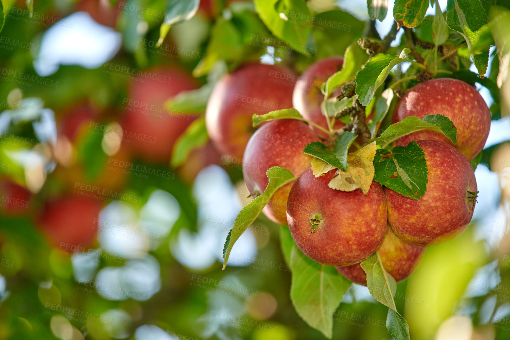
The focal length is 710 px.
Q: If you measured straight from the green apple leaf seen at (256, 206) to the yellowing leaf seen at (356, 171) with a ruler, what would you get?
A: It's about 74 mm.
Q: Sanity check: how long is the red apple seen at (277, 154) really?
A: Roughly 71 mm at its longest.
Q: Measure longest side of the green apple leaf seen at (256, 206).
A: That's around 80 mm.
